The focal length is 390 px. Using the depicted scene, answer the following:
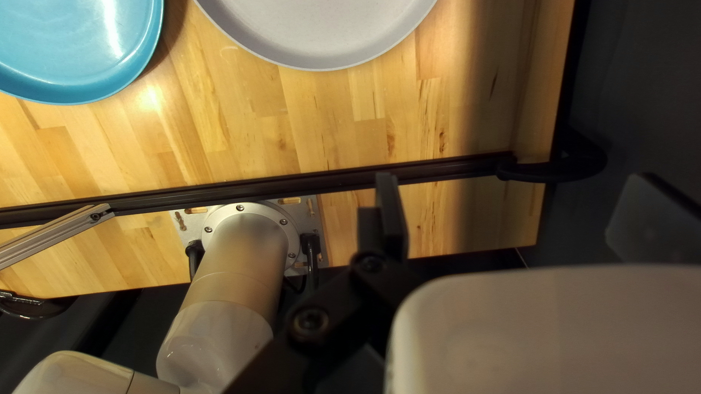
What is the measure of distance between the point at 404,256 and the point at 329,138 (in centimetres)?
34.6

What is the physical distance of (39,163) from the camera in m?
0.454

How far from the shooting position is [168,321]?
74.2cm

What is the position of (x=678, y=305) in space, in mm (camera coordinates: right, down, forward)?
(60, 20, 70)

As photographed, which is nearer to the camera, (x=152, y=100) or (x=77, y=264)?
(x=152, y=100)

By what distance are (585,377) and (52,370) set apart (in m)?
0.310

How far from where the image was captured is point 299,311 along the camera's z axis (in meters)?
0.096

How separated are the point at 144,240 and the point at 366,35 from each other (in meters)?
0.387

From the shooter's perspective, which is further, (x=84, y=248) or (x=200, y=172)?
(x=84, y=248)

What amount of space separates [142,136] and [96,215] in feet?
0.364

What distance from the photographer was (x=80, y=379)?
246 millimetres

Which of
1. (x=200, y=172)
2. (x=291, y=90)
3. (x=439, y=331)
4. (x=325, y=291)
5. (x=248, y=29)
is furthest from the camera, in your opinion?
(x=200, y=172)

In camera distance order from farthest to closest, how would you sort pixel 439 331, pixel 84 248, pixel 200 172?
pixel 84 248 > pixel 200 172 > pixel 439 331

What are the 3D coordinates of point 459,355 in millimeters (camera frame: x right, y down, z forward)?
(19, 27, 65)

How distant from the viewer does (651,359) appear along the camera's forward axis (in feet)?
0.199

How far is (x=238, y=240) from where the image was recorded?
42.7 cm

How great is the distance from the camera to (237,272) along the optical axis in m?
0.387

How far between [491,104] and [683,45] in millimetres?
180

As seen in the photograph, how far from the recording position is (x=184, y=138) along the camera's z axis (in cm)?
44.1

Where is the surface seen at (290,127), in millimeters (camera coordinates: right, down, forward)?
(-63, -76, 436)

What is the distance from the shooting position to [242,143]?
446 millimetres

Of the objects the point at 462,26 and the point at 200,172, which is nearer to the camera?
the point at 462,26
